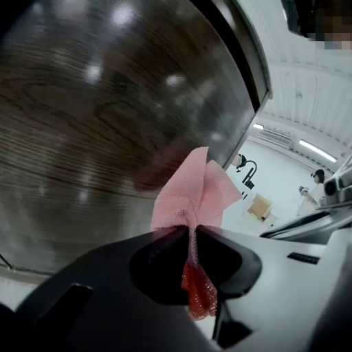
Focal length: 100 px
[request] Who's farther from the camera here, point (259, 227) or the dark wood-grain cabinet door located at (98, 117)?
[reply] For point (259, 227) versus the dark wood-grain cabinet door located at (98, 117), the deeper object is point (259, 227).
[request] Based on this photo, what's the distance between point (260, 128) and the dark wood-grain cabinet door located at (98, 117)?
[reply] distance from point (260, 128) to the dark wood-grain cabinet door located at (98, 117) is roughly 4.3 metres
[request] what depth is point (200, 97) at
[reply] Point (200, 97) lies at roughly 0.1 metres from the camera.
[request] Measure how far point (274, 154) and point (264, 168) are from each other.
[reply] From point (274, 154) to point (264, 168) it is 0.7 metres.
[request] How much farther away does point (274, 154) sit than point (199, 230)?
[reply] Measured from the camera, point (274, 154) sits behind point (199, 230) by 2.7 metres.
